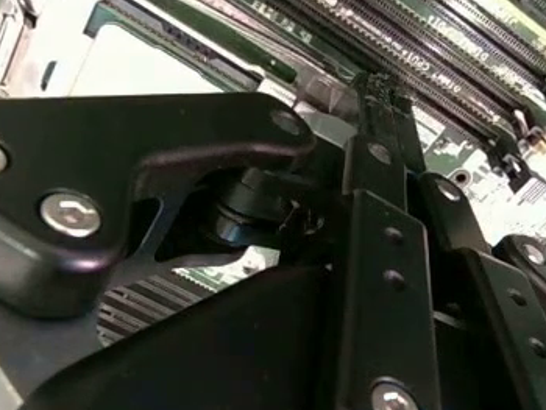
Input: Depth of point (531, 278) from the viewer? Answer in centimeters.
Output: about 11.5 cm
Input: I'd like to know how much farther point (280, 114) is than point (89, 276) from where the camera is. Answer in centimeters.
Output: about 4.8 cm
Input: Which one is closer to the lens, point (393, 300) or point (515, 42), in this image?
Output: point (393, 300)
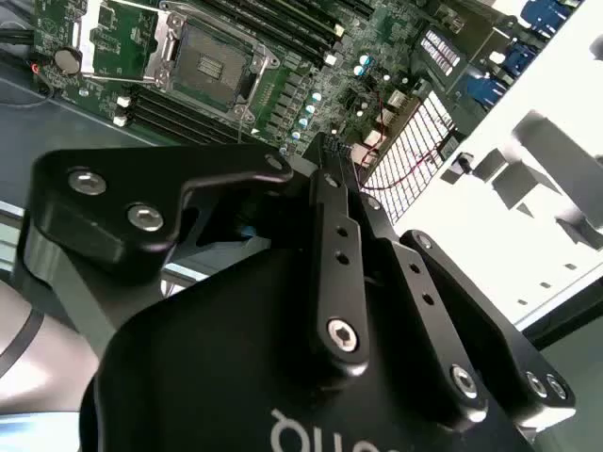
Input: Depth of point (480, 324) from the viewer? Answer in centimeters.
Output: about 10.3 cm
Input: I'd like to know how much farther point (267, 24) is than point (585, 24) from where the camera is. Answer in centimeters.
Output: about 14.0 cm
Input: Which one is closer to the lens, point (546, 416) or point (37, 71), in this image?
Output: point (546, 416)
